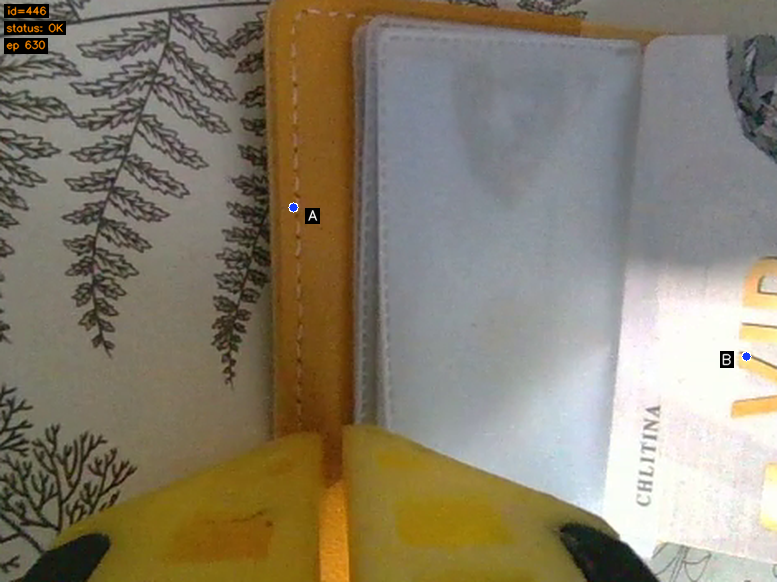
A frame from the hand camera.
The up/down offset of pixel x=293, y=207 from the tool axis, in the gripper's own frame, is 3.5 cm up.
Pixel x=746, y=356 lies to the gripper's right.
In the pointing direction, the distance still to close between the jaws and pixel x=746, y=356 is 1.6 cm.
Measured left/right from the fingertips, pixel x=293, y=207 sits 0.6 cm to the left.
